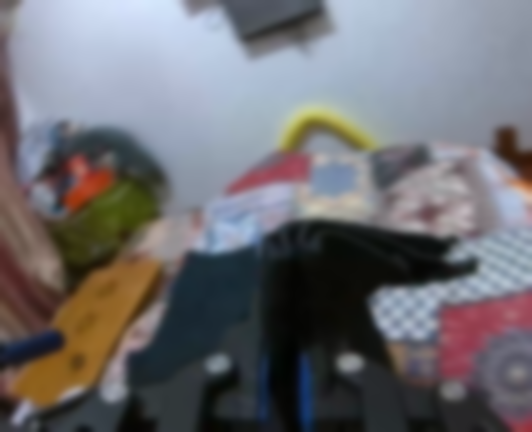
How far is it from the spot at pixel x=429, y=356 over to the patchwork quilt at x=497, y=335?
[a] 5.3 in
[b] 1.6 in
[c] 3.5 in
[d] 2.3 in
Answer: c
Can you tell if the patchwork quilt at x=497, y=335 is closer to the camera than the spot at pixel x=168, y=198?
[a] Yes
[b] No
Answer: a
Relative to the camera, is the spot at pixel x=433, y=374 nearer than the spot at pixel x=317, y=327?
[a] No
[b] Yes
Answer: a
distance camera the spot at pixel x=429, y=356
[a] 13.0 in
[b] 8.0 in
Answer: a
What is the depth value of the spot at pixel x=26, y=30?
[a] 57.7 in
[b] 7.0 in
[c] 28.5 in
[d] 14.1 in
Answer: a
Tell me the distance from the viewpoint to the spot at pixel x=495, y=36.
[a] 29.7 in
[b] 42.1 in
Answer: b
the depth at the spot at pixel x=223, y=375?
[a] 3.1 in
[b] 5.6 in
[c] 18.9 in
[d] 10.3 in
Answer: a
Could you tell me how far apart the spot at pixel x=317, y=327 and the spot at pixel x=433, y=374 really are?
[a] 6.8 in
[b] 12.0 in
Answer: b
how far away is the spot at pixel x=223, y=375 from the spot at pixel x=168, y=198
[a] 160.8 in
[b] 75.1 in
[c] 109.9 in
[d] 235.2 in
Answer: b
